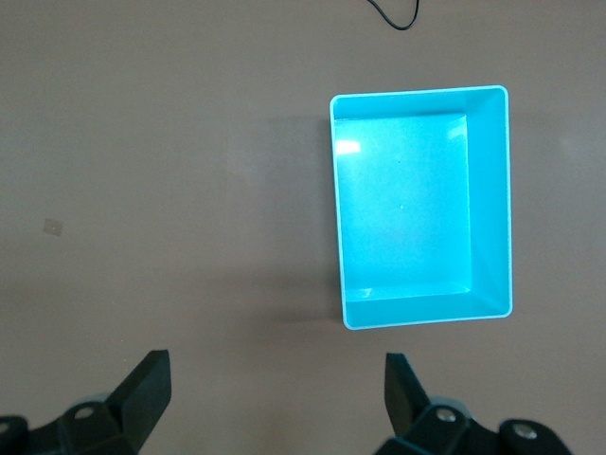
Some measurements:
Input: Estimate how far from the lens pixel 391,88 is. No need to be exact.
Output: 58 cm
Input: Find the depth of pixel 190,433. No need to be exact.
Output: 62 cm
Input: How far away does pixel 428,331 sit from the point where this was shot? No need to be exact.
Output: 62 cm
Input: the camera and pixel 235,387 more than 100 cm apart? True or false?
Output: false
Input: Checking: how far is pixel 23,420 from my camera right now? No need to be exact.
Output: 12 cm
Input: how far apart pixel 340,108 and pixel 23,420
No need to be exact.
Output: 49 cm
